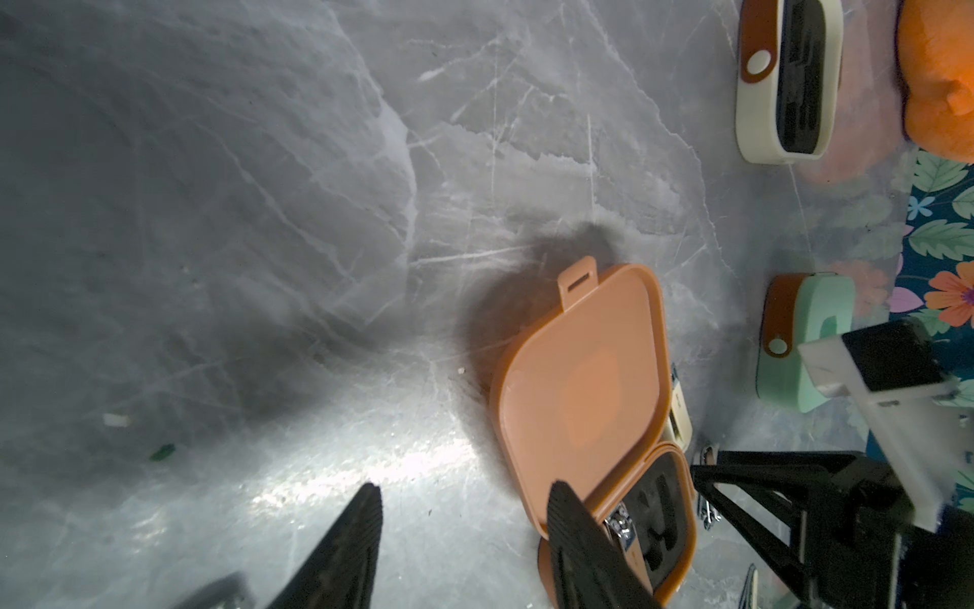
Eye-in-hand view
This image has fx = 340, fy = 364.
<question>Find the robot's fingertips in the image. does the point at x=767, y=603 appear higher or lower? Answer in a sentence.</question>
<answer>In the image, the point at x=767, y=603 appears lower than the robot's fingertips.</answer>
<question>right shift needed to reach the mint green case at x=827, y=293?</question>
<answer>Yes.</answer>
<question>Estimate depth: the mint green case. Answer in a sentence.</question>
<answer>From where the picture was taken, the mint green case is about 27.6 cm away.</answer>
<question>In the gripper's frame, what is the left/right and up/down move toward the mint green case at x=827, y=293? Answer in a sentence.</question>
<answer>The in-plane displacement from the gripper axis to the mint green case at x=827, y=293 amounts to 29.1 cm to the right and 2.7 cm down.</answer>
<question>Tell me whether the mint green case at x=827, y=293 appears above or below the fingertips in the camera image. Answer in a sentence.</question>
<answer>The mint green case at x=827, y=293 appears above the fingertips in the camera image.</answer>
